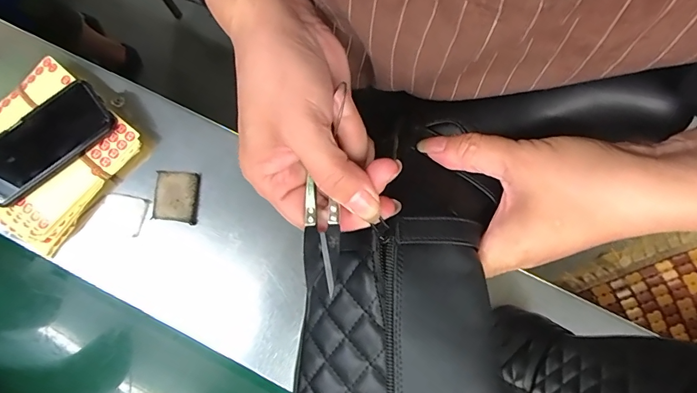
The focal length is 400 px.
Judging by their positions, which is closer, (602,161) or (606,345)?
(602,161)

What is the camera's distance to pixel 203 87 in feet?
4.843

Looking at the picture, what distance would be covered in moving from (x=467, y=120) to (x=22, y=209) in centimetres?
51.6

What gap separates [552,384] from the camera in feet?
1.004

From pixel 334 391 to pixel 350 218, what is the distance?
3.99 inches

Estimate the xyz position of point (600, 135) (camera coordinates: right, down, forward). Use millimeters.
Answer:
(140, -34, 223)

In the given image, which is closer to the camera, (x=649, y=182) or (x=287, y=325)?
(x=649, y=182)

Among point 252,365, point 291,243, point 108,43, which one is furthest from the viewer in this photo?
point 108,43

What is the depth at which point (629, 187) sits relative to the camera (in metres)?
0.173

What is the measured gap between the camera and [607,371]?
0.260 m

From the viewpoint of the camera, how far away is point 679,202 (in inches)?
6.66

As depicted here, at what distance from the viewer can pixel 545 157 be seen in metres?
0.190

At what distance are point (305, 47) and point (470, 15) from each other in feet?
0.274

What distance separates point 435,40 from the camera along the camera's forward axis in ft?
0.560

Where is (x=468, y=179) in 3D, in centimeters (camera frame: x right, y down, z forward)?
(6.7, -0.9, 22.5)

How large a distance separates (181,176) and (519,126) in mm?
408

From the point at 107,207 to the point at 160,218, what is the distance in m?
0.076

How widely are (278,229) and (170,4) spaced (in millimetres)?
1232

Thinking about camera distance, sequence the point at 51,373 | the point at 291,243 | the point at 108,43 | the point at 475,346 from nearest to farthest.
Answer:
the point at 475,346, the point at 291,243, the point at 51,373, the point at 108,43

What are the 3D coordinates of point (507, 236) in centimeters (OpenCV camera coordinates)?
(8.1, 2.0, 20.2)

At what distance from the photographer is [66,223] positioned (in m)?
0.489

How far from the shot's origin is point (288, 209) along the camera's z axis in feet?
0.710

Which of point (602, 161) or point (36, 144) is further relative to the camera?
point (36, 144)
